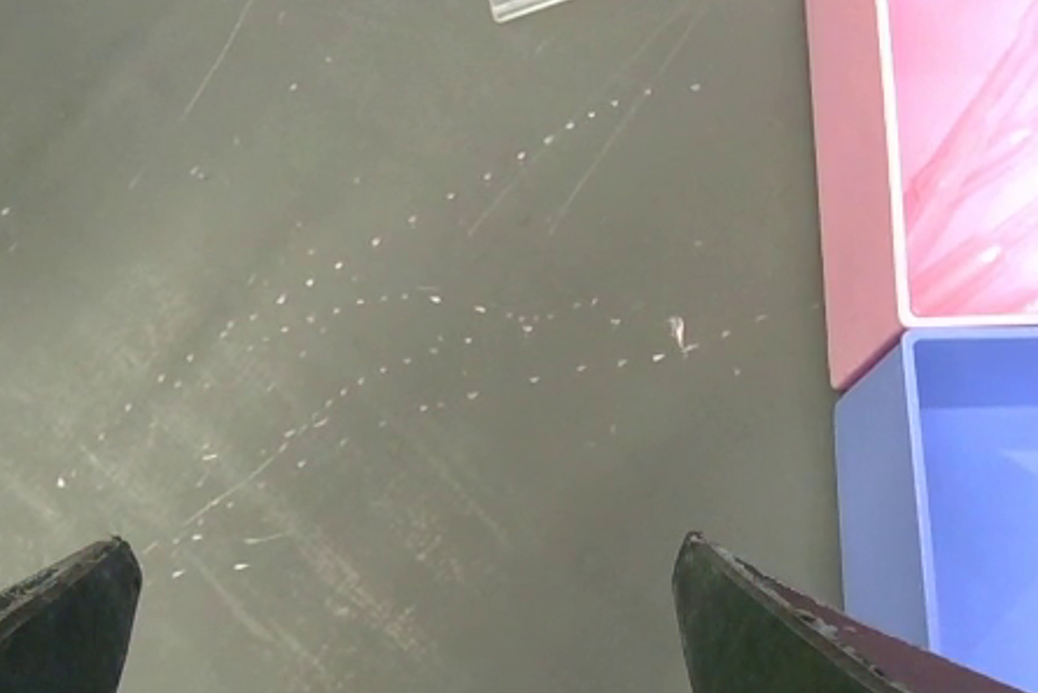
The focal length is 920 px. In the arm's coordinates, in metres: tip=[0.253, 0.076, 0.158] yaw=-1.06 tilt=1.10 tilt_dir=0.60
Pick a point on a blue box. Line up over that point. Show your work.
Blue box: pixel (1004, 456)
Going straight down, the gripper lands at: (483, 607)
Gap right in the picture ≈ 0.156 m
Gap up in the picture ≈ 0.043 m
Picture right, in the arm's axes = (cos(yaw), sin(yaw)) = (cos(-1.06), sin(-1.06)) = (0.489, -0.872)
Picture up, in the arm's axes = (-sin(yaw), cos(yaw)) = (0.872, 0.489)
Move = gap right × picture right + gap up × picture up = 0.156 × (0.489, -0.872) + 0.043 × (0.872, 0.489) = (0.114, -0.115) m
Target = tip + move = (0.253, 0.076) + (0.114, -0.115) = (0.367, -0.039) m
Length of the move = √(0.114² + (-0.115)²) = 0.162 m
Lined up before the move (within 0.02 m)? 0.162 ≥ 0.02, so no
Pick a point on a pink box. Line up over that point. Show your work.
Pink box: pixel (990, 12)
Going straight down, the gripper lands at: (483, 607)
Gap right in the picture ≈ 0.168 m
Gap up in the picture ≈ 0.189 m
Picture right, in the arm's axes = (cos(yaw), sin(yaw)) = (cos(-1.06), sin(-1.06)) = (0.489, -0.872)
Picture up, in the arm's axes = (-sin(yaw), cos(yaw)) = (0.872, 0.489)
Move = gap right × picture right + gap up × picture up = 0.168 × (0.489, -0.872) + 0.189 × (0.872, 0.489) = (0.247, -0.054) m
Target = tip + move = (0.253, 0.076) + (0.247, -0.054) = (0.500, 0.022) m
Length of the move = √(0.247² + (-0.054)²) = 0.253 m
Lined up before the move (within 0.02 m)? 0.253 ≥ 0.02, so no
